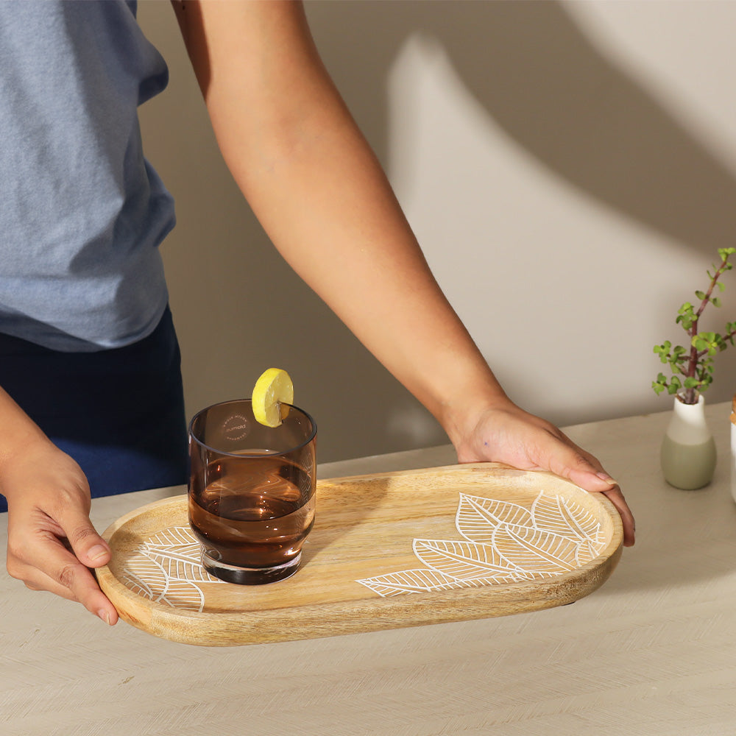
need width of the drinking glass
[1] 18cm [2] 8cm [3] 4cm
[2]

What's the white ceramic vase near (688,447)'s width (cm)? Round it.
5cm

Tell which of the white ceramic vase near (688,447) and the lemon slice is physically bigger.
[1] the white ceramic vase [2] the lemon slice
[1]

Please estimate the real-world length of the wooden oval tray, taking its longest visible dimension.
[1] 36cm [2] 72cm [3] 18cm [4] 146cm
[1]

